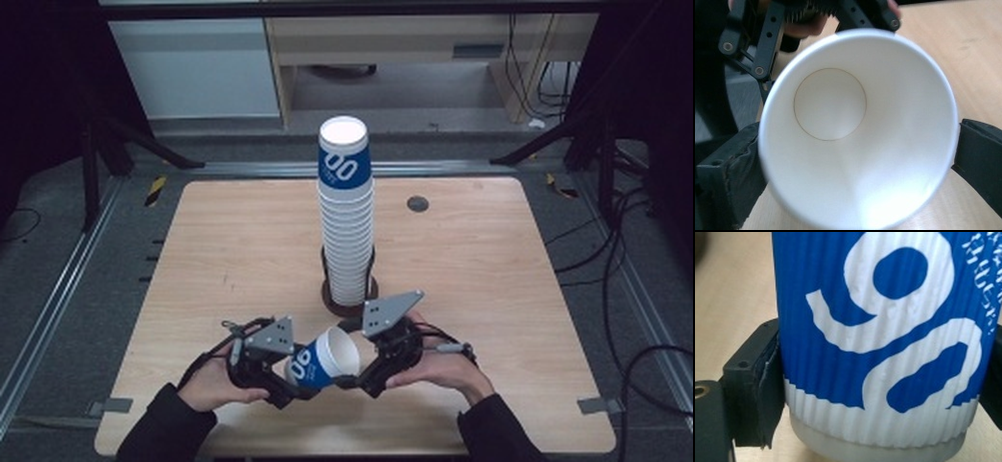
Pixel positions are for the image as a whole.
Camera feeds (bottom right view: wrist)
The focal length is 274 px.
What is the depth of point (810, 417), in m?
0.070
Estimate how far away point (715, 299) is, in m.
0.178
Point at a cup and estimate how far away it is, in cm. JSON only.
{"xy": [896, 295], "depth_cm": 5.5}
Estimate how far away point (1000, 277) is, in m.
0.060
